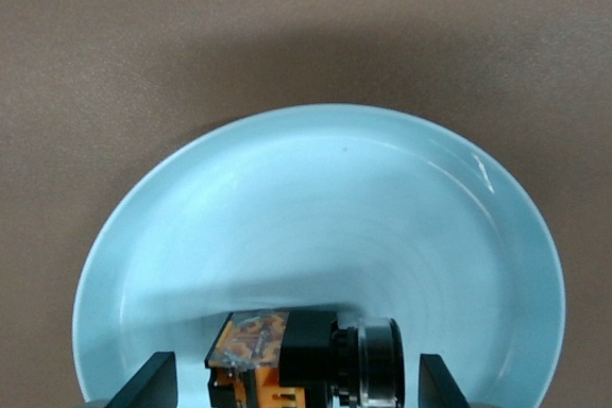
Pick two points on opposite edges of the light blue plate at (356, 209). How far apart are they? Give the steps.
Actual span ≈ 17.7 cm
Edge pixels: (79, 287), (563, 287)
Apparent span = 563 − 79 = 484 px
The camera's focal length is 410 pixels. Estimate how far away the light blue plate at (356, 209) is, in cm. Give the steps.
Depth = focal length × actual span ÷ apparent span = 410 × 17.7 ÷ 484 = 15.0 cm
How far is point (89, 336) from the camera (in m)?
0.149
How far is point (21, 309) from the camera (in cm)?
16.2
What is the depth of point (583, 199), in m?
0.167
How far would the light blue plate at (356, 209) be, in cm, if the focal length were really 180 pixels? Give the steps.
Depth = focal length × actual span ÷ apparent span = 180 × 17.7 ÷ 484 = 6.6 cm
